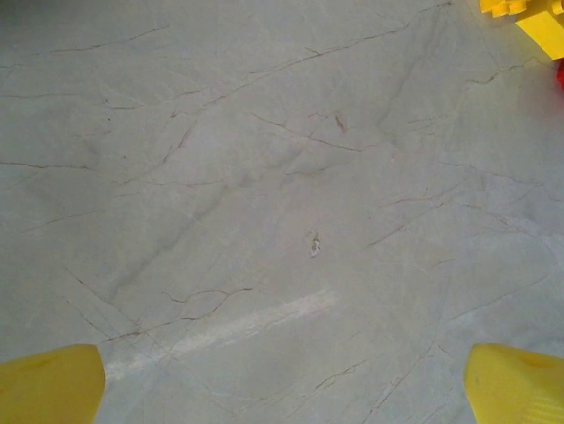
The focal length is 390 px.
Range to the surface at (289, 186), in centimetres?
18.0 cm.

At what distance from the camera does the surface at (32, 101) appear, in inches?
5.3 in.

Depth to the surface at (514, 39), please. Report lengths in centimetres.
24.7 cm.

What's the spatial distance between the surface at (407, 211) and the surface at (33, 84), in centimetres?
18.2 cm.

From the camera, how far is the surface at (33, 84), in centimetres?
13.3 cm.

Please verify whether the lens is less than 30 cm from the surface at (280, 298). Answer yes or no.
Yes.

